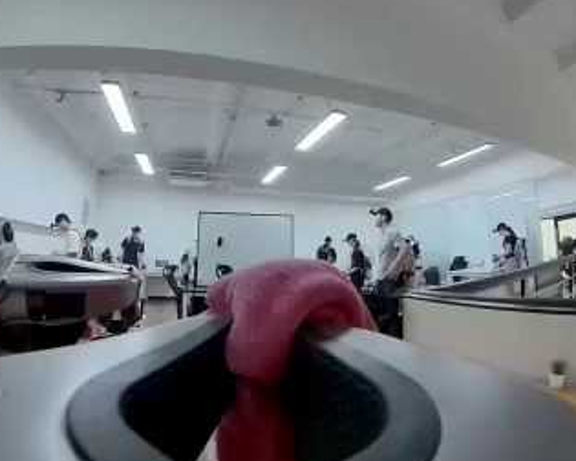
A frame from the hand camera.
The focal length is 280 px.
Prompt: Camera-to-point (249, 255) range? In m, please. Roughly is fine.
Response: 3.3 metres

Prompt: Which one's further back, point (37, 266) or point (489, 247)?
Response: Point (489, 247)

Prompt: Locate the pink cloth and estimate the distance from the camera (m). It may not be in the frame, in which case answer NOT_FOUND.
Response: (269, 308), 0.1 metres

